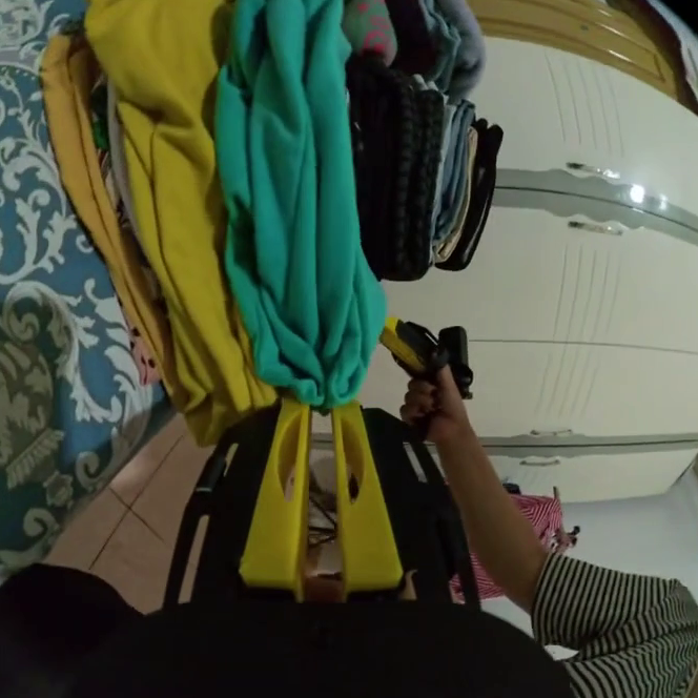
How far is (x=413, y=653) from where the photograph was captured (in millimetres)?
34

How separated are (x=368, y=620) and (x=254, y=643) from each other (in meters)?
0.022

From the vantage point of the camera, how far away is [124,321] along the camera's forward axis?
0.245 metres

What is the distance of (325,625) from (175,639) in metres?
0.030

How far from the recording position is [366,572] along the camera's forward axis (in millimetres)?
55

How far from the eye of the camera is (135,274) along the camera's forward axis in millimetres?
233

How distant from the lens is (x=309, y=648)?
0.111 ft

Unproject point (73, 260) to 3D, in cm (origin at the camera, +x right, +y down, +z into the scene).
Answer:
(-24.8, -9.8, 19.4)

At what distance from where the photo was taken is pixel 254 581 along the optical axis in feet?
0.166

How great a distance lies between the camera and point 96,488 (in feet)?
0.614

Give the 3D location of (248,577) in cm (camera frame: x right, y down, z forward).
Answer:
(-2.3, 5.1, 5.1)

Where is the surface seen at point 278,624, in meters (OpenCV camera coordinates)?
(-0.012, 0.051, 0.038)

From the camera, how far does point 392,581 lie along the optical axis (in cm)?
5.3

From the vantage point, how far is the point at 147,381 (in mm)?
256

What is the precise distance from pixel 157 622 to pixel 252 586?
2.4 centimetres

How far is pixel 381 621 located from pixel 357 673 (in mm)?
11
